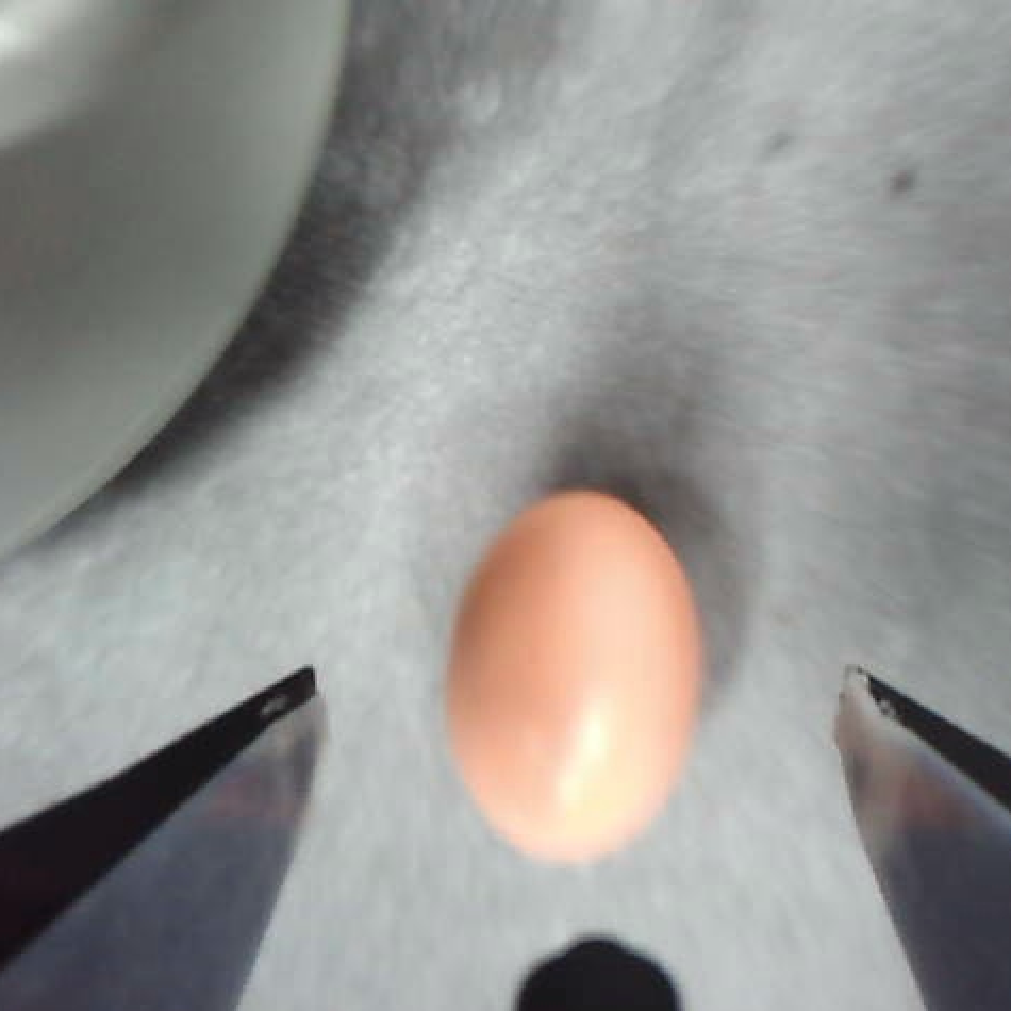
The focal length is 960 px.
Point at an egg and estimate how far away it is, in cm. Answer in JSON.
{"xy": [575, 673], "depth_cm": 15.2}
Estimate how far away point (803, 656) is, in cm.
18.3
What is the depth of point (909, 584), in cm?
18.1
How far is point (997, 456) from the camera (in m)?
0.18
